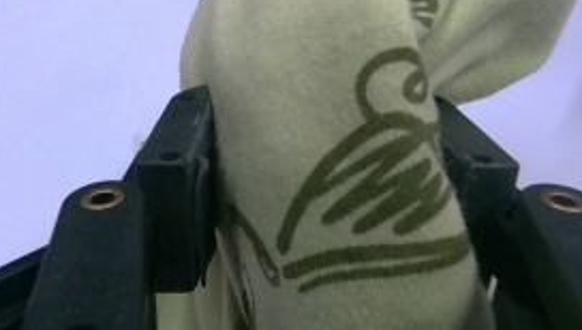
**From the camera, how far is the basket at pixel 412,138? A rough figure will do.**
No basket in view, so I can't say.

